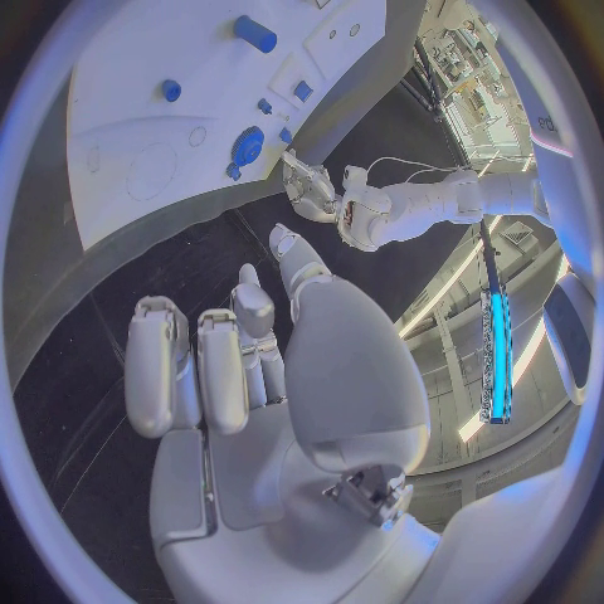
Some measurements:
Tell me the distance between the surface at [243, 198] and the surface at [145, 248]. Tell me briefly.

Estimated: 10.1 inches.

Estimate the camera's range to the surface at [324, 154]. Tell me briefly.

I'd say 23.3 inches.

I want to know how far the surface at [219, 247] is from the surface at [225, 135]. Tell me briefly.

Roughly 28.3 inches in a straight line.

